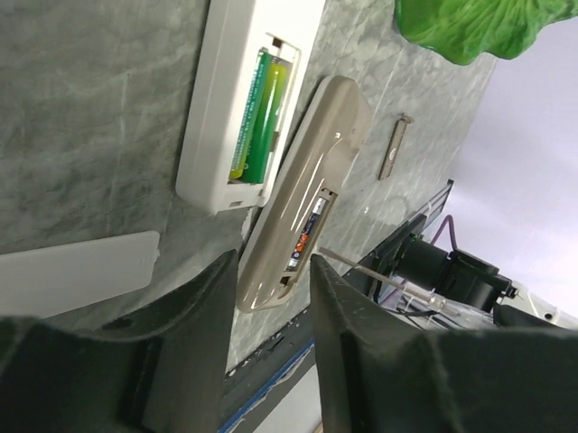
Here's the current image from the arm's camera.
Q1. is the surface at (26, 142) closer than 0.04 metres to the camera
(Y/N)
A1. N

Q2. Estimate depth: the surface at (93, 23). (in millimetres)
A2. About 87 millimetres

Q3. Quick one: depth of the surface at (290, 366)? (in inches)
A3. About 13.1 inches

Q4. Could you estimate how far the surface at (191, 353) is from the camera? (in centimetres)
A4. About 7.8 centimetres

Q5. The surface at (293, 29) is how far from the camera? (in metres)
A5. About 0.117 metres

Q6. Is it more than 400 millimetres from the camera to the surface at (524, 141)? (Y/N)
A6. Y

